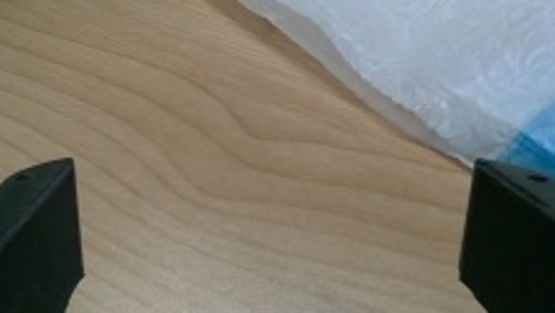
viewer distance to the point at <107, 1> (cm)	20.2
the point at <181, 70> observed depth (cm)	17.9
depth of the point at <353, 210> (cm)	14.7
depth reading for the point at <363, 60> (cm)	17.5
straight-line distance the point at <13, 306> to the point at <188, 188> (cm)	8.2
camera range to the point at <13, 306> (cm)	6.7
